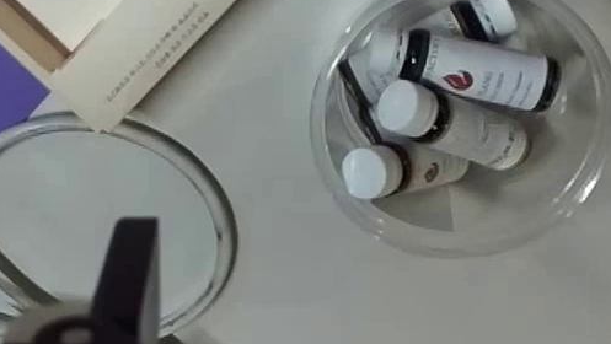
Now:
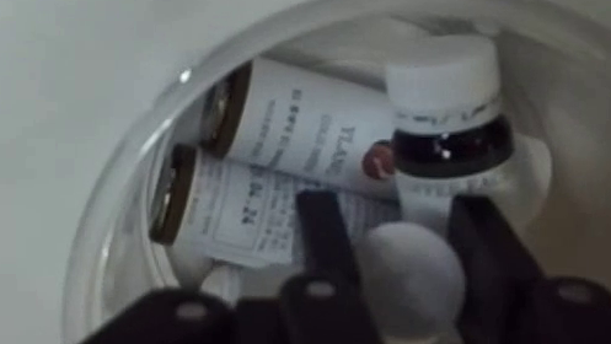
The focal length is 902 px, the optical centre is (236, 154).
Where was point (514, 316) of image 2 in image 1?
on the gripper
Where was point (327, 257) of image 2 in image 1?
on the gripper
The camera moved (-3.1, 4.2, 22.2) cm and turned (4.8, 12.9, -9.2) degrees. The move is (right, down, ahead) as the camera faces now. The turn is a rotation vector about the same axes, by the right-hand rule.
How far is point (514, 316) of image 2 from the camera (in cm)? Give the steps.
Match in image 1: it moves with the camera, so can't triangulate
Depth by eye: about 13.5 cm
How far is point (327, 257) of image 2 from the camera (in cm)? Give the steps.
Match in image 1: it moves with the camera, so can't triangulate
Depth by eye: about 14.1 cm
